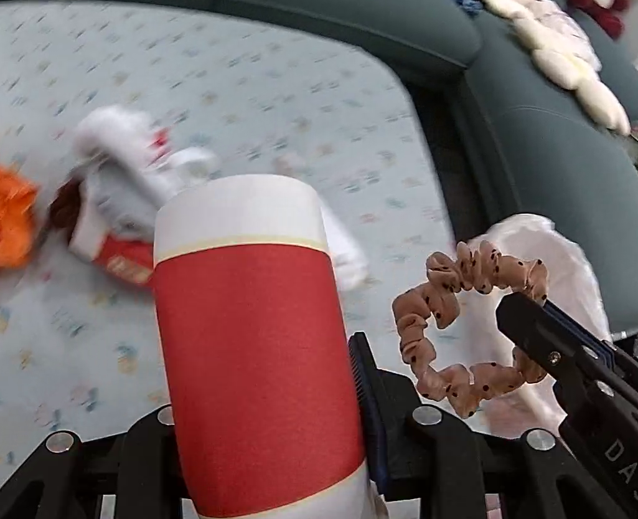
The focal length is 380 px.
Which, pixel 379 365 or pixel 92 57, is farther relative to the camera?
pixel 92 57

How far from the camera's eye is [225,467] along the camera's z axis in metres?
0.066

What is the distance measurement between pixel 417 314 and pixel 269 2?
80.9cm

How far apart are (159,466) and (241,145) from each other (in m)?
0.307

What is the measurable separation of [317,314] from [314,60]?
43.7 cm

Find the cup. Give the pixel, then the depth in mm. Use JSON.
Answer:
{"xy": [257, 368], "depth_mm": 72}

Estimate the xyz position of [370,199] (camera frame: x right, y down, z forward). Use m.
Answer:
(0.049, -0.057, 0.360)

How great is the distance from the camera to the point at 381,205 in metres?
0.362

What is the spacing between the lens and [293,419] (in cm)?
7.1

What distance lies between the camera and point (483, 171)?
892mm

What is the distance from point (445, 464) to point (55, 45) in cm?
48.4

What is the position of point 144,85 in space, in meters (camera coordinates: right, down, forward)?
(-0.172, -0.172, 0.323)

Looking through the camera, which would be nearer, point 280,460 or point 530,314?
point 280,460

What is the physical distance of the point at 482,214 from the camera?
3.180ft

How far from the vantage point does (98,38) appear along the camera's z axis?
1.078ft

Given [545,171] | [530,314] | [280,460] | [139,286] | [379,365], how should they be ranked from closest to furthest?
[280,460]
[530,314]
[139,286]
[379,365]
[545,171]

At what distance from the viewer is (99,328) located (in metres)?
0.223

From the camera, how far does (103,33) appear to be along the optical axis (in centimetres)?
33.4
